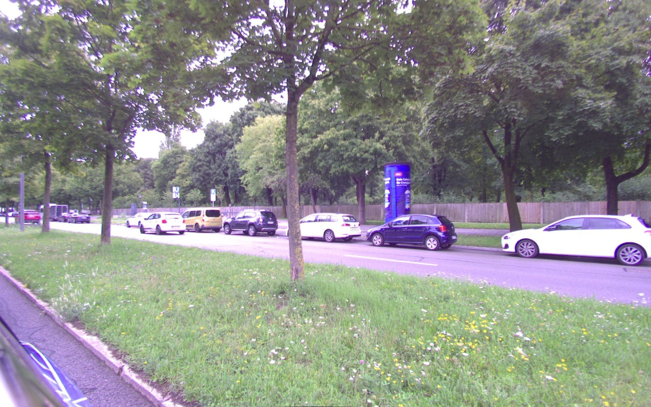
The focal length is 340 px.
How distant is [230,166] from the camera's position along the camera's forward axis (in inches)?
2239

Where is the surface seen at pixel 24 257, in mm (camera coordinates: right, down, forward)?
(-7871, 1437, 9003)

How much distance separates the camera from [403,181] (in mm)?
17972

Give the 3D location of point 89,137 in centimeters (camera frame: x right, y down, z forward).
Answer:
(-622, -169, 909)

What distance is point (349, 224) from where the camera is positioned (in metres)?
16.8

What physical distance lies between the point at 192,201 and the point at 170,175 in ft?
75.5

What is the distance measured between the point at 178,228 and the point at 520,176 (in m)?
21.1

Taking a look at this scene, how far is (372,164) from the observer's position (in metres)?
21.9

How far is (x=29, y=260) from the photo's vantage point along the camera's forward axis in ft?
27.5

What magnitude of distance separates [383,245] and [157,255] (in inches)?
360

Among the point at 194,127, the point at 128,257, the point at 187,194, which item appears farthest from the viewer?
the point at 187,194

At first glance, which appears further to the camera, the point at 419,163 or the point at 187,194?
the point at 187,194

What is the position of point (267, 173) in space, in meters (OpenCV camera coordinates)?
(-6.12, -3.25, 38.76)

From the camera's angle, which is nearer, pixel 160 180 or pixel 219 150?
pixel 219 150

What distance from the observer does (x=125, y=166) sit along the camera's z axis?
10273 millimetres

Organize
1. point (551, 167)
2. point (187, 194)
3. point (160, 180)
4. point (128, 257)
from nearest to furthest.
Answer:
point (128, 257), point (551, 167), point (187, 194), point (160, 180)

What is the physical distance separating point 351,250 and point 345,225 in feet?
11.7

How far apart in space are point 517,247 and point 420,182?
26.7 meters

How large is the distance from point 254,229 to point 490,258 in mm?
13999

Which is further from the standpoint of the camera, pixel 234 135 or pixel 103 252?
pixel 234 135

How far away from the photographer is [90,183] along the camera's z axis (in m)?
61.1

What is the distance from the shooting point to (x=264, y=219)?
21058 mm

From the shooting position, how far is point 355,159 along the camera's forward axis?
75.0 ft
